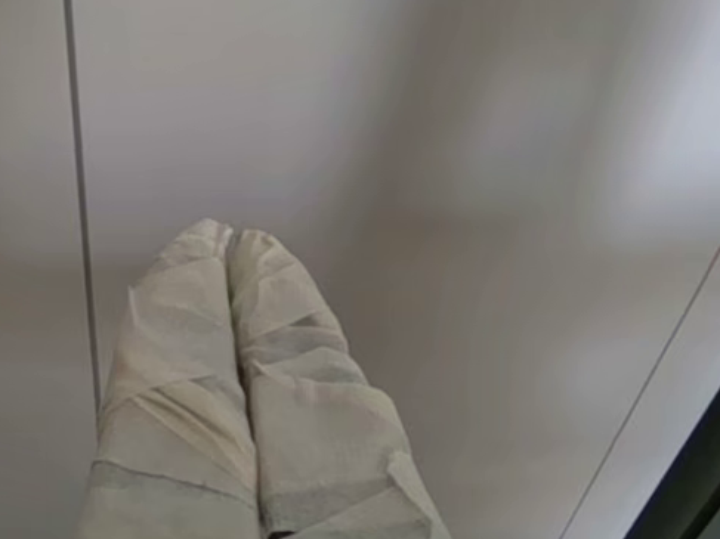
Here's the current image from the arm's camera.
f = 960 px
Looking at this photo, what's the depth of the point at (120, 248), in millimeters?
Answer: 632mm
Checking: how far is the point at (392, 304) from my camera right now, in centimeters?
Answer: 73.0cm
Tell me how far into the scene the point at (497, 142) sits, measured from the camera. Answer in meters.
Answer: 0.648m
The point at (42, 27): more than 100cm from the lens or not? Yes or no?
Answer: No
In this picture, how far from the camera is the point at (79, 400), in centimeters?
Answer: 72.6cm
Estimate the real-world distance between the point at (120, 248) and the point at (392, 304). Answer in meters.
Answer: 0.208m
